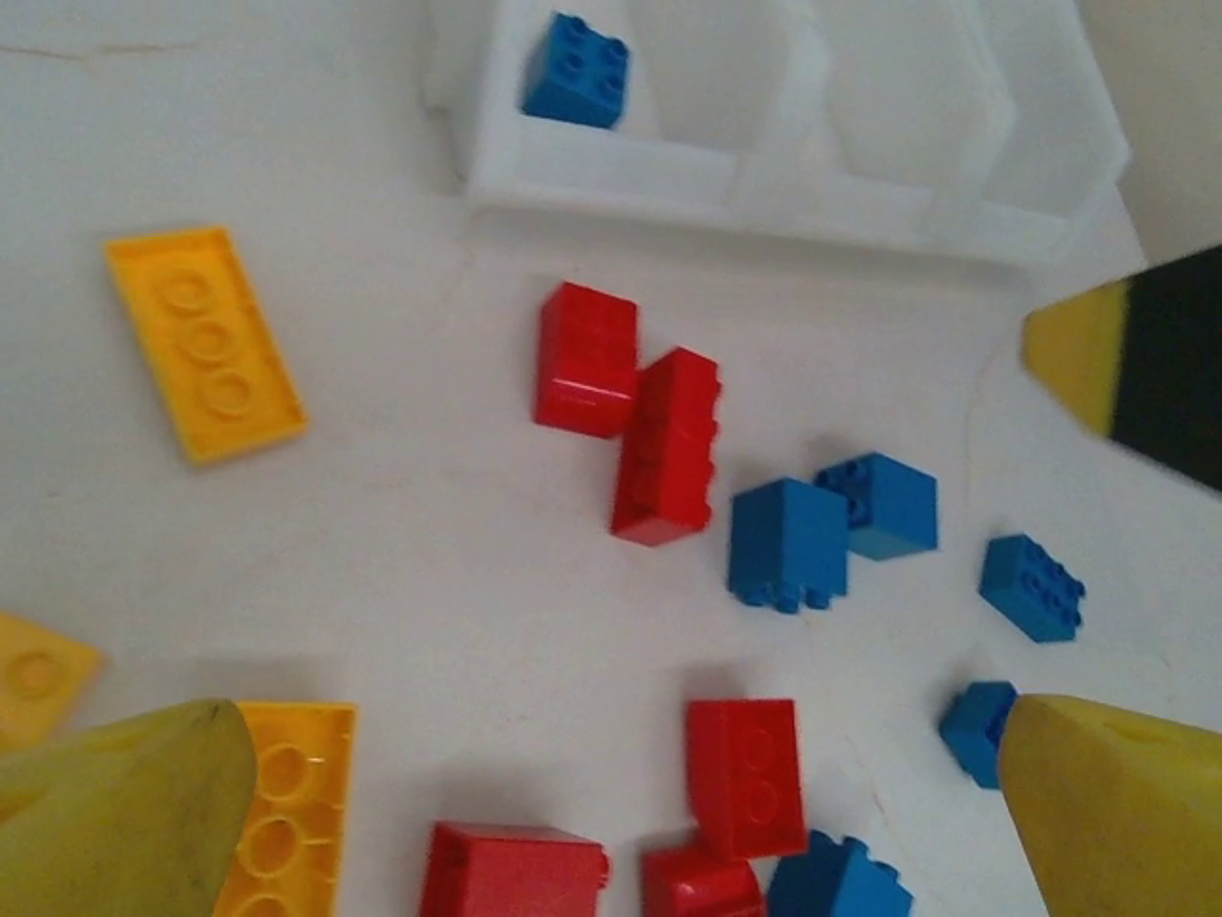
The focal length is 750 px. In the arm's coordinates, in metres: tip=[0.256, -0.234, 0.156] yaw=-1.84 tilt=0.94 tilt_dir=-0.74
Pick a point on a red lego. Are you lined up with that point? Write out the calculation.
Red lego: pixel (489, 870)
Spot straight below the gripper: (358, 738)
Error right in the picture ≈ 0.028 m
Error up in the picture ≈ -0.032 m
Picture right, in the arm's axes = (cos(yaw), sin(yaw)) = (cos(-1.84), sin(-1.84)) = (-0.266, -0.964)
Picture up, in the arm's axes = (-sin(yaw), cos(yaw)) = (0.964, -0.266)
Move = error right · picture right + error up · picture up = 0.028 · (-0.266, -0.964) + (-0.032) · (0.964, -0.266) = (-0.038, -0.018) m
Goal = tip + move = (0.256, -0.234) + (-0.038, -0.018) = (0.218, -0.252) m
Distance to move = √((-0.038)² + (-0.018)²) = 0.042 m
Lined up (within 0.02 m)? 0.042 ≥ 0.02, so no
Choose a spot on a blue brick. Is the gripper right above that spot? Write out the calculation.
Blue brick: pixel (892, 497)
Spot straight below the gripper: (358, 738)
Error right in the picture ≈ 0.189 m
Error up in the picture ≈ 0.087 m
Picture right, in the arm's axes = (cos(yaw), sin(yaw)) = (cos(-1.84), sin(-1.84)) = (-0.266, -0.964)
Picture up, in the arm's axes = (-sin(yaw), cos(yaw)) = (0.964, -0.266)
Move = error right · picture right + error up · picture up = 0.189 · (-0.266, -0.964) + 0.087 · (0.964, -0.266) = (0.034, -0.205) m
Goal = tip + move = (0.256, -0.234) + (0.034, -0.205) = (0.290, -0.439) m
Distance to move = √(0.034² + (-0.205)²) = 0.208 m
Lined up (within 0.02 m)? 0.208 ≥ 0.02, so no
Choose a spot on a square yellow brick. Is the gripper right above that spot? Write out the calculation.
Square yellow brick: pixel (48, 667)
Spot straight below the gripper: (358, 738)
Error right in the picture ≈ -0.071 m
Error up in the picture ≈ 0.013 m
Picture right, in the arm's axes = (cos(yaw), sin(yaw)) = (cos(-1.84), sin(-1.84)) = (-0.266, -0.964)
Picture up, in the arm's axes = (-sin(yaw), cos(yaw)) = (0.964, -0.266)
Move = error right · picture right + error up · picture up = -0.071 · (-0.266, -0.964) + 0.013 · (0.964, -0.266) = (0.031, 0.065) m
Goal = tip + move = (0.256, -0.234) + (0.031, 0.065) = (0.287, -0.169) m
Distance to move = √(0.031² + 0.065²) = 0.072 m
Lined up (within 0.02 m)? 0.072 ≥ 0.02, so no
